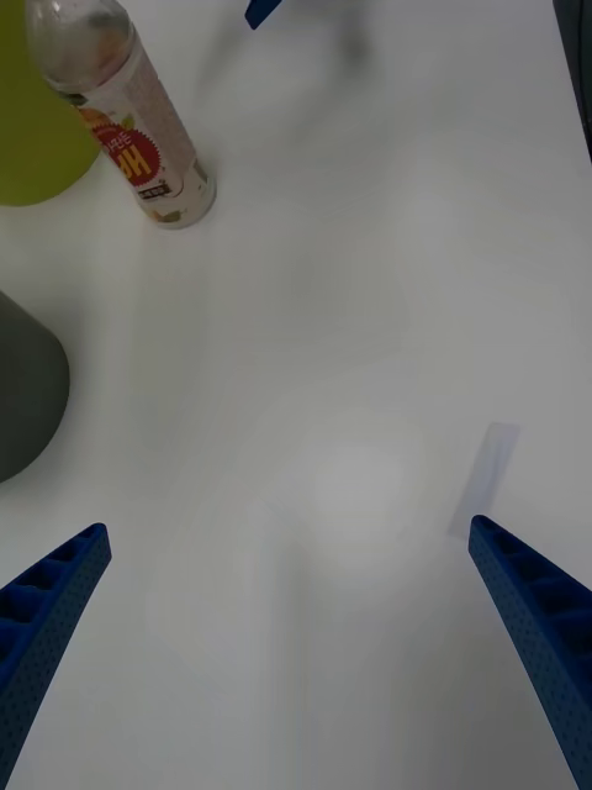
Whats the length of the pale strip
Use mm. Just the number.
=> 83
